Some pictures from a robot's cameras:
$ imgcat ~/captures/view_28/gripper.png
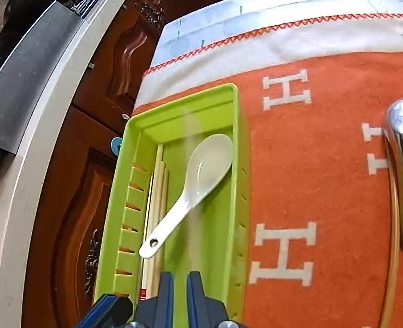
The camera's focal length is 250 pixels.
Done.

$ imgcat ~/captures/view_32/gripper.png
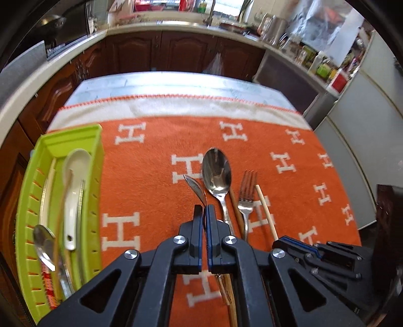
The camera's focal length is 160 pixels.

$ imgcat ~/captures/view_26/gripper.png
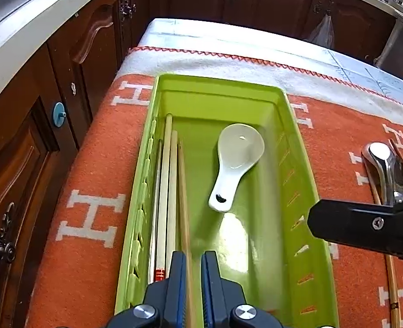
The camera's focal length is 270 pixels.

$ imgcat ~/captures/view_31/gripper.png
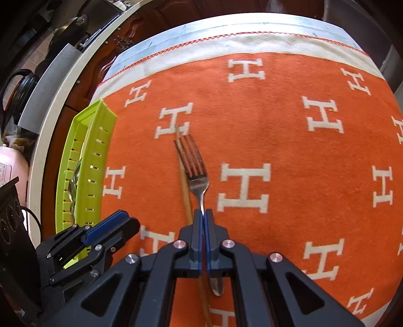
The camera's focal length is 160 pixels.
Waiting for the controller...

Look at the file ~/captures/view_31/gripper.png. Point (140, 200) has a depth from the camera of 171 millimeters.
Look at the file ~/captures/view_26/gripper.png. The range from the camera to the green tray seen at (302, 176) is 182 millimeters.
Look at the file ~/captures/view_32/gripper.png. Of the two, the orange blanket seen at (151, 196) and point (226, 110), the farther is point (226, 110).
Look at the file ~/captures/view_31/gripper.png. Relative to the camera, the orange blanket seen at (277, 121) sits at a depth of 135 millimeters.
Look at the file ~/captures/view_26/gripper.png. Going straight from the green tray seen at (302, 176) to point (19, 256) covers 305 millimeters.
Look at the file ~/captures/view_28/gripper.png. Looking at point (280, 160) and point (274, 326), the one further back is point (280, 160).
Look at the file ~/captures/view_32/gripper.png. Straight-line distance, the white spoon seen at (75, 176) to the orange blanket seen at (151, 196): 105 millimeters.
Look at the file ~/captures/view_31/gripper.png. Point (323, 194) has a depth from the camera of 107 millimeters.
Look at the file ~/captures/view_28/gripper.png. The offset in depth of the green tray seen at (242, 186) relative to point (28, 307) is -55 millimeters.
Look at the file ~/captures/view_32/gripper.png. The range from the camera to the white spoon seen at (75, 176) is 149 millimeters.
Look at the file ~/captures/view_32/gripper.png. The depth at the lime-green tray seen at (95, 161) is 150 millimeters.
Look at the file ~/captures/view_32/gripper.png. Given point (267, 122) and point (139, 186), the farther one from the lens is point (267, 122).
